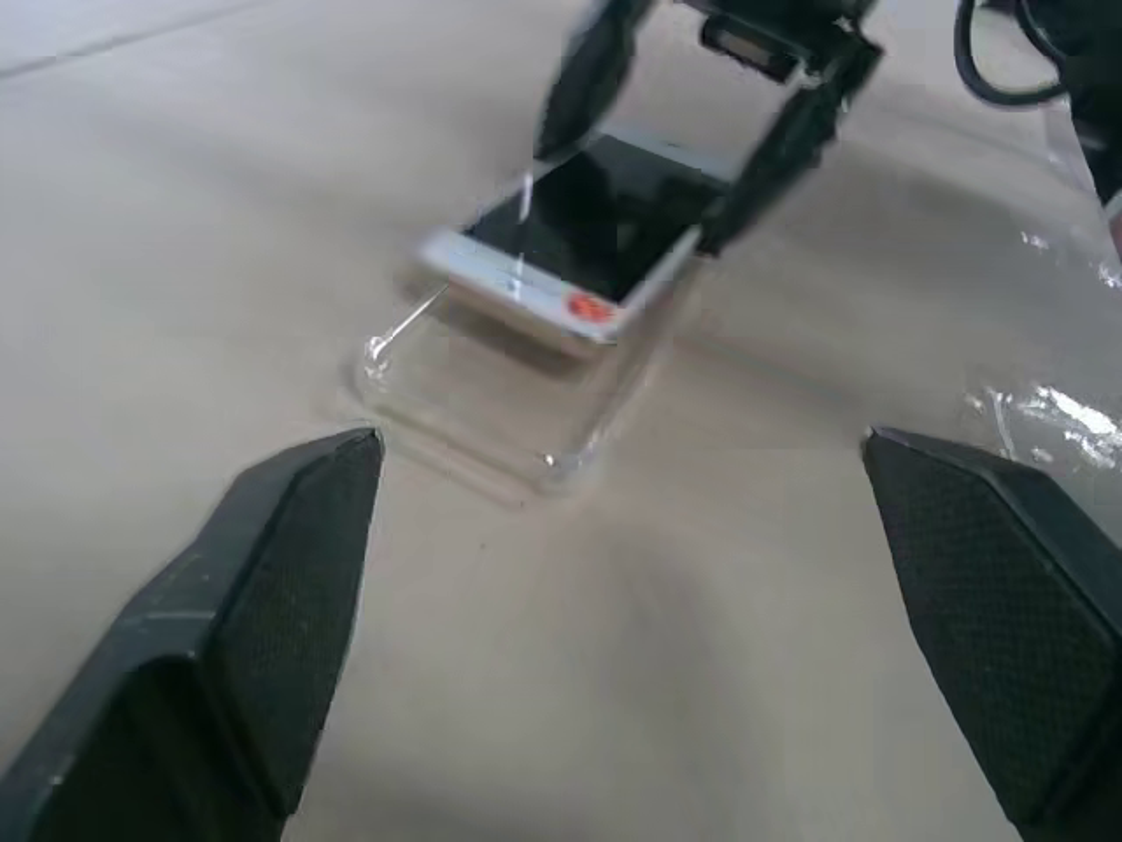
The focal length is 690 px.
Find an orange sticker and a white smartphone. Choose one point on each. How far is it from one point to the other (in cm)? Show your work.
Orange sticker: at (593, 311), depth ≈ 17.3 cm
White smartphone: at (570, 255), depth ≈ 18.8 cm
Offset in the image plane ≈ 1.8 cm
Depth offset = 18.8 - 17.3 = 1.5 cm
Total distance = sqrt(offset in the image plane^2 + depth offset^2) = sqrt(1.8^2 + 1.5^2) = 2.3 cm
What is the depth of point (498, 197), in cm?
20.6
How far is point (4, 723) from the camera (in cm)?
9.9
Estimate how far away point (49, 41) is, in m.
0.246
